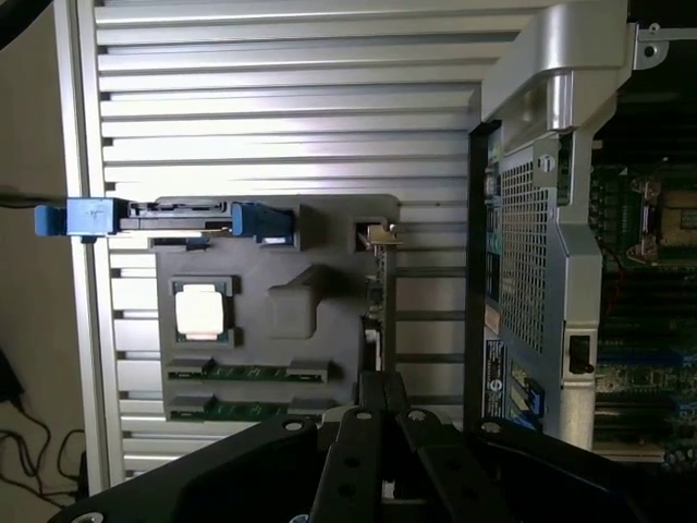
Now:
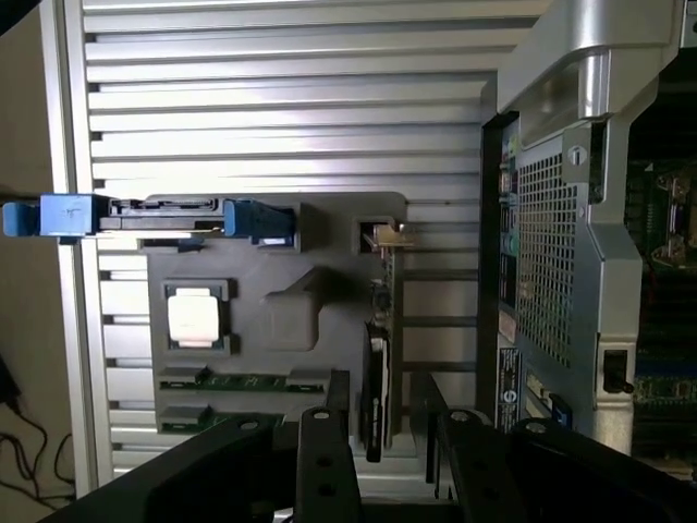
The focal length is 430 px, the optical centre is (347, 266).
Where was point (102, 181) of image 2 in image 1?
[113, 184]
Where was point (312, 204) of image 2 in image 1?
[310, 205]
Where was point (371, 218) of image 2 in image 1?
[366, 218]
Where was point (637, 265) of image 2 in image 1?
[597, 260]
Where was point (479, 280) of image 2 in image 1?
[467, 277]
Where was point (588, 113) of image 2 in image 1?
[555, 126]
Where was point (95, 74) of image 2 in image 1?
[106, 84]
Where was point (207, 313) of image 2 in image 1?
[212, 308]
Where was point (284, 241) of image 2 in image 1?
[285, 240]
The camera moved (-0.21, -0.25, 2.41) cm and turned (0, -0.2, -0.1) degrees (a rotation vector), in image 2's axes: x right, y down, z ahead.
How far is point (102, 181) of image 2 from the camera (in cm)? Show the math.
Same point in image 1: (113, 184)
Lens distortion: small
With the camera's turn undone = (113, 184) rotated by (0, 0.2, 0.1) degrees = (115, 184)
Shift in x = 115 - 102 = 13 px
Pixels from centre = 115 - 347 = -232 px
Depth = (focal length × move right - pixels from centre × move ahead) / shift = (430 × (-0.21) - (-232) × 2.41) / 13 = (-90.3 - (-559.12)) / 13 = 468.82 / 13 = 36.1 cm
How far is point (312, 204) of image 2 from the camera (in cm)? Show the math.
Same point in image 1: (310, 205)
Lens distortion: small
With the camera's turn undone = (310, 205) rotated by (0, 0.2, 0.1) degrees = (312, 205)
Shift in y = 205 - 204 = 1 px, too small to triangulate
Depth ≈ 35.4 cm
